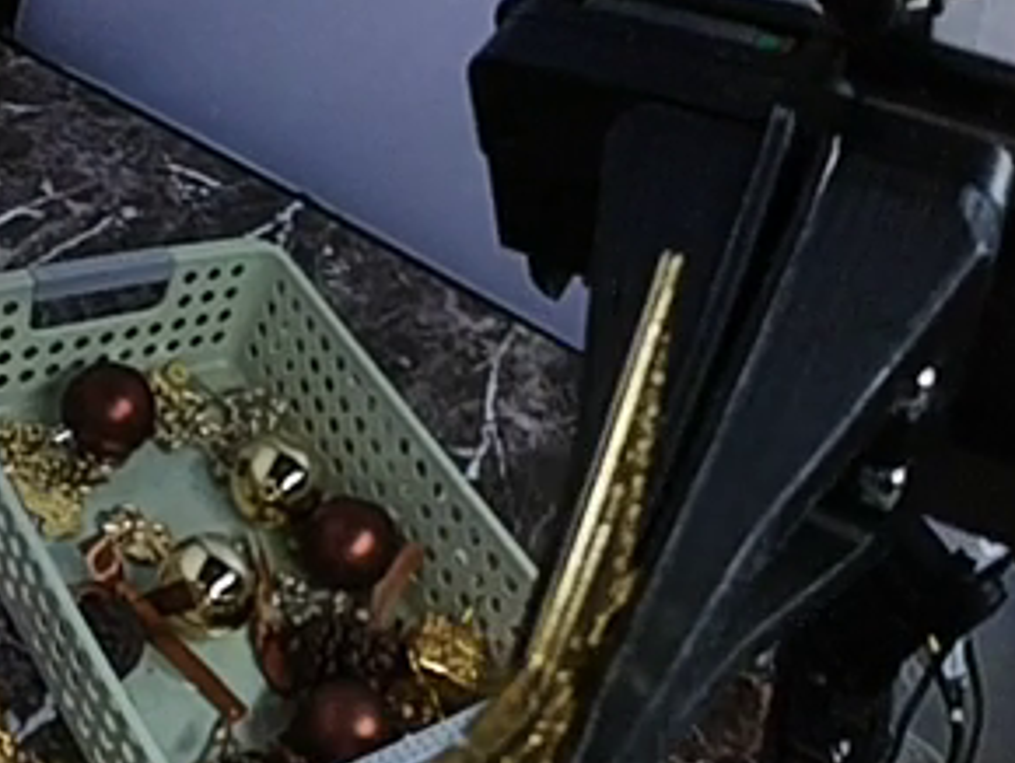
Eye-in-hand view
farther object (the red bauble @ 330,726 | the gold bauble @ 271,481): The gold bauble.
the maroon bauble @ 106,400 grip opening: 43 millimetres.
the gold bauble @ 271,481 grasp width: 44 millimetres.
